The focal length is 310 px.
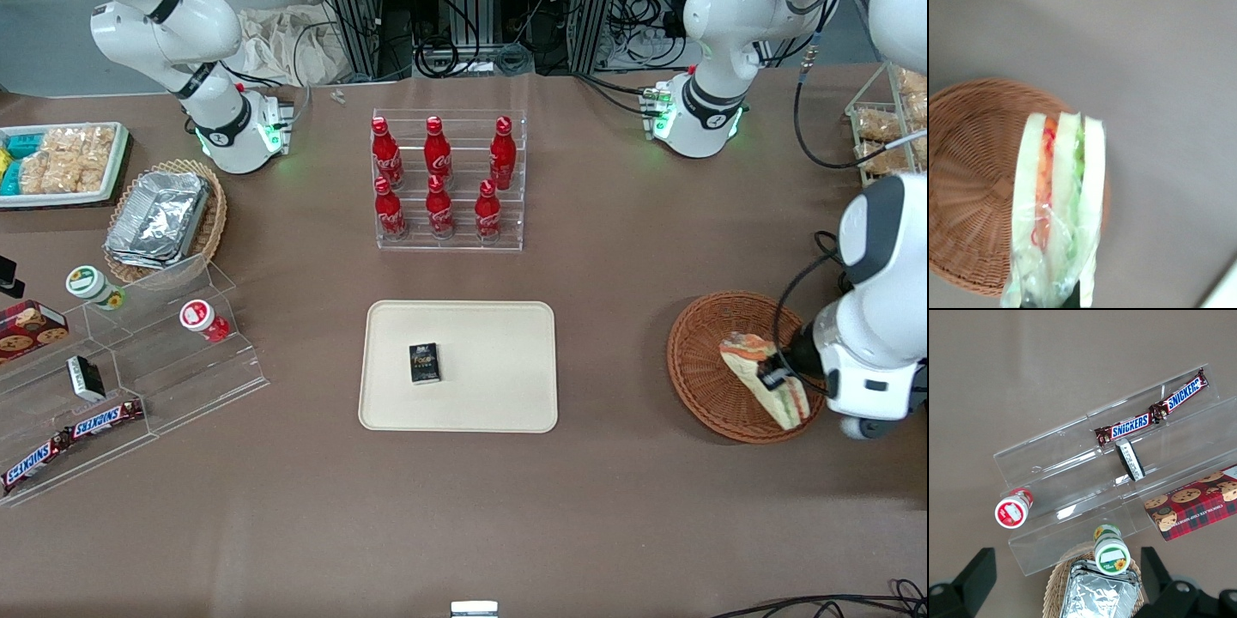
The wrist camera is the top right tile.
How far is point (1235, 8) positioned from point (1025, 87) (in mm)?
294

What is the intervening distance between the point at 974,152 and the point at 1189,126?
302 mm

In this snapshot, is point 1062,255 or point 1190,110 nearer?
point 1062,255

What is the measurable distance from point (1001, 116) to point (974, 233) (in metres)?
0.172

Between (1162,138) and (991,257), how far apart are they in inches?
11.71

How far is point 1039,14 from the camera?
0.426m

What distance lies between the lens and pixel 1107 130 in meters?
0.436

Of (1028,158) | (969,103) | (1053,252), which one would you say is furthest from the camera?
(969,103)

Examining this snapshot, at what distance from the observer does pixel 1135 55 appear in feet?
1.388

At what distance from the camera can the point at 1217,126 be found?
0.425 meters

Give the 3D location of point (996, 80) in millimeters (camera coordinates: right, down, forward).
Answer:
(-103, -88, 382)

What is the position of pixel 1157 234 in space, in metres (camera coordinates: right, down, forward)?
(0.111, 0.119, 0.446)

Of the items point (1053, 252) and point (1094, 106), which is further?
point (1094, 106)

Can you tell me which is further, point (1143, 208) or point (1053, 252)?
point (1143, 208)

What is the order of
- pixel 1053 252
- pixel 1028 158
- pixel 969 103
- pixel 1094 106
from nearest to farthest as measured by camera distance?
pixel 1053 252 < pixel 1028 158 < pixel 969 103 < pixel 1094 106

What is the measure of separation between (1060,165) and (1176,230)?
1.124 ft

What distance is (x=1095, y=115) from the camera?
0.434 m

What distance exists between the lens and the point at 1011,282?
0.454ft

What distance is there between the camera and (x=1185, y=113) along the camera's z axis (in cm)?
42.6

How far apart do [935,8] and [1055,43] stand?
0.170 m

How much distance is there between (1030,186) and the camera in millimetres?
150

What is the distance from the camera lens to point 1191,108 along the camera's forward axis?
0.425m

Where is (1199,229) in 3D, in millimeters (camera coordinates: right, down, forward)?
(172, 111, 441)
